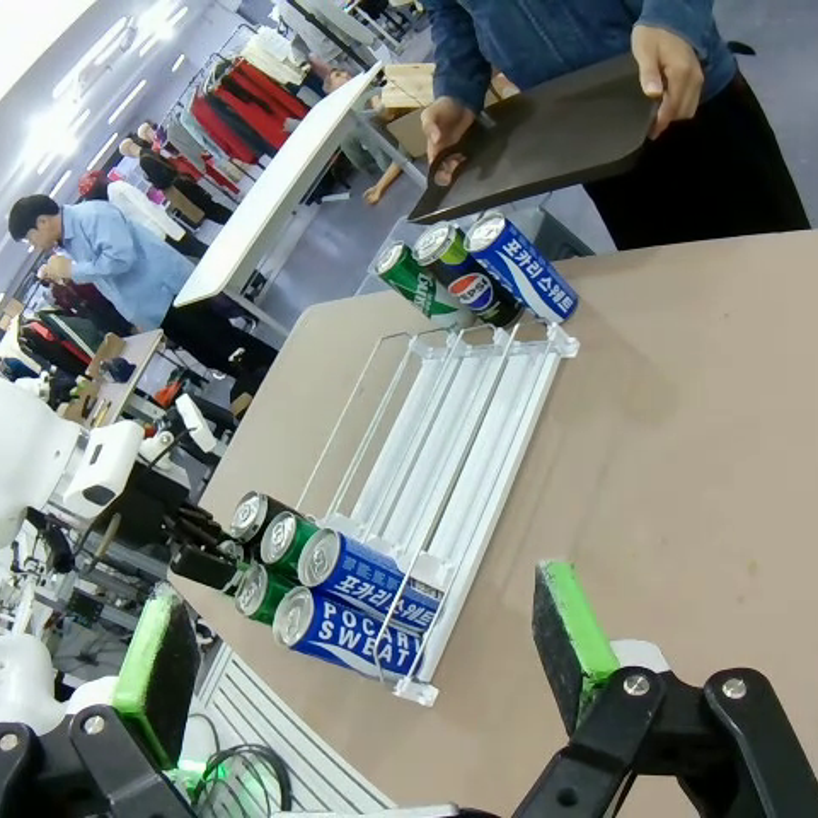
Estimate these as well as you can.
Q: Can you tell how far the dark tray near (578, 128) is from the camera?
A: About 69.4 cm
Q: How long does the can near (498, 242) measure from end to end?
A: About 13.8 cm
